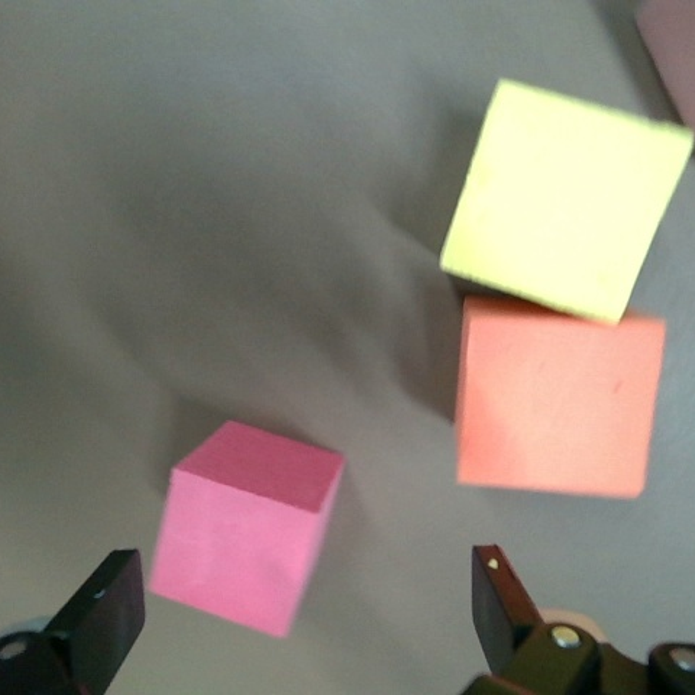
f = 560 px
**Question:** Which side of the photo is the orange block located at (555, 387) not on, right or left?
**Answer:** Left

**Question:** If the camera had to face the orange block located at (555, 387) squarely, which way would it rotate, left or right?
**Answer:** Right

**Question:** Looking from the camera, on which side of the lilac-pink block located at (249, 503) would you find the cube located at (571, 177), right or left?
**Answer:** Right

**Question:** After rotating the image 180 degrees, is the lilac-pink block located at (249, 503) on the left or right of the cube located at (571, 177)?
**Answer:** Right

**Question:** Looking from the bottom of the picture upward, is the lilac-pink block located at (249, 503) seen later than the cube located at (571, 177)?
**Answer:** No

